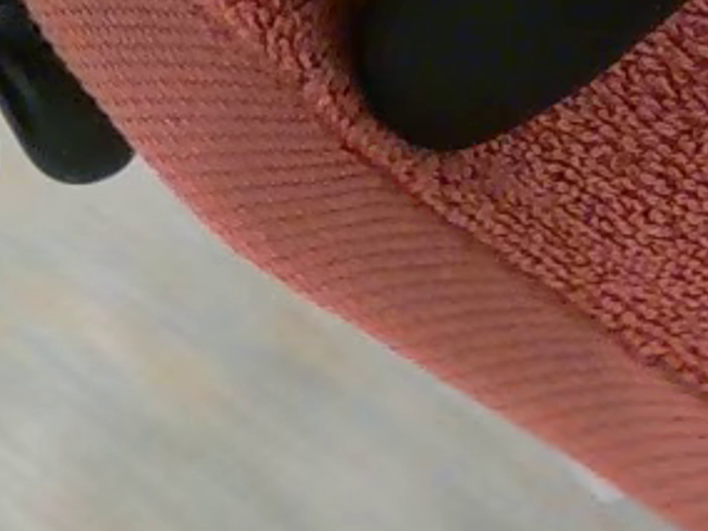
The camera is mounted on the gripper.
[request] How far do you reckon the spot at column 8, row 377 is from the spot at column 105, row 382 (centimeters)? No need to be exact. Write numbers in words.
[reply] Five centimetres.
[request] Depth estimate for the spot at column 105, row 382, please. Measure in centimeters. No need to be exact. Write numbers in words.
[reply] Forty-nine centimetres.
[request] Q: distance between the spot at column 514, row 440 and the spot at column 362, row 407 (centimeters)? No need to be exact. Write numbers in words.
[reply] Seven centimetres.
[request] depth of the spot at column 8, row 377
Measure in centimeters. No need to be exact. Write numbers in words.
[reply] Fifty centimetres.
